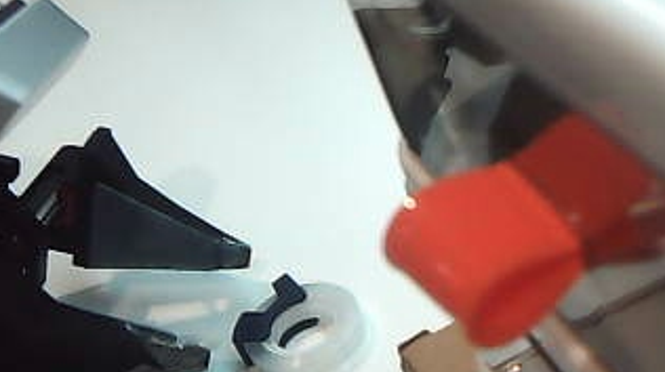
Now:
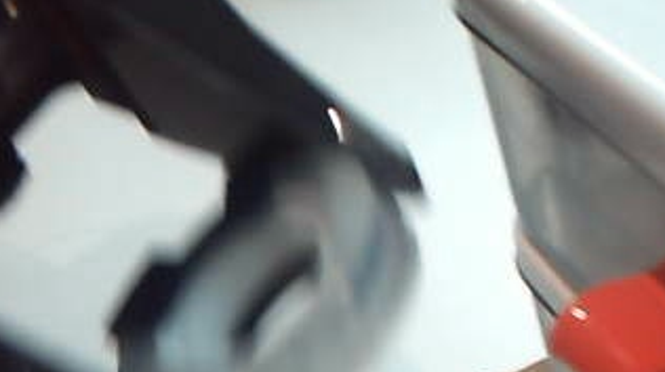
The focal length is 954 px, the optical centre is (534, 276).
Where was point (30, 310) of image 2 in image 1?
out of view
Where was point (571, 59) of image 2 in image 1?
out of view
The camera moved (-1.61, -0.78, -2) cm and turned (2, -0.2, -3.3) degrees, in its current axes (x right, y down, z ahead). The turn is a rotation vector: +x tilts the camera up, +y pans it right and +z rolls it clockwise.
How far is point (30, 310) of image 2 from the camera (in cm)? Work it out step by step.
Match in image 1: out of view, so can't triangulate
Depth by eye ≈ 50.5 cm
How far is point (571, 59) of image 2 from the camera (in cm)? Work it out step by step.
Match in image 1: out of view, so can't triangulate
Depth by eye ≈ 10.9 cm
